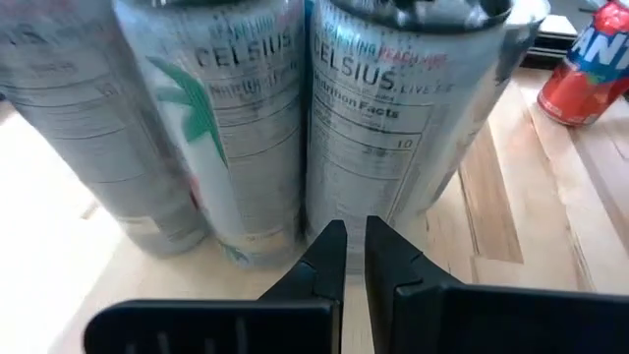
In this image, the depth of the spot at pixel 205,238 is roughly 207 millimeters.
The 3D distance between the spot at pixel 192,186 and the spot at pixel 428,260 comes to 102 millimeters.
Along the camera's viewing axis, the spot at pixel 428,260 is 73 millimeters out.
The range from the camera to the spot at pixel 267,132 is 108 millimeters.
